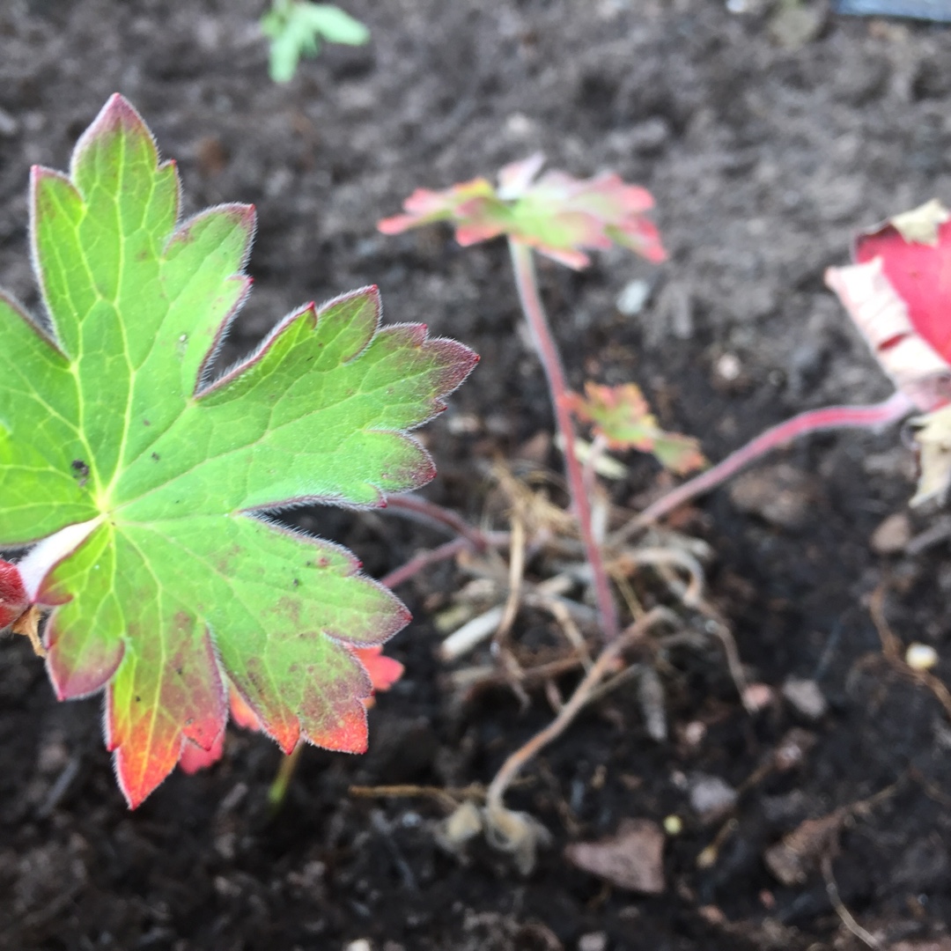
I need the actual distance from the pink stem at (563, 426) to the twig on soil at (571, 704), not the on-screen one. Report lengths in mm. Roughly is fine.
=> 47 mm
